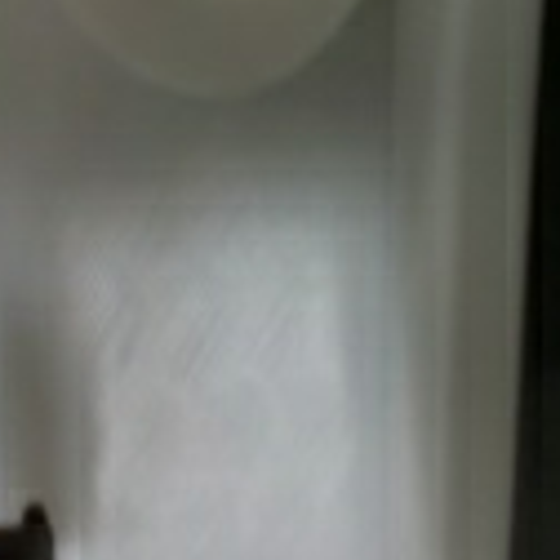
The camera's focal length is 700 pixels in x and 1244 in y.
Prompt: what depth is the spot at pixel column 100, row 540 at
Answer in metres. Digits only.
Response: 0.098

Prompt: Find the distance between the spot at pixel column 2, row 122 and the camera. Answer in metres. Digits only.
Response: 0.084

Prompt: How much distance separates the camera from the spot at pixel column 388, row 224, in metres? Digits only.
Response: 0.090

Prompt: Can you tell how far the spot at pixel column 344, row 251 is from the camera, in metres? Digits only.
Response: 0.090

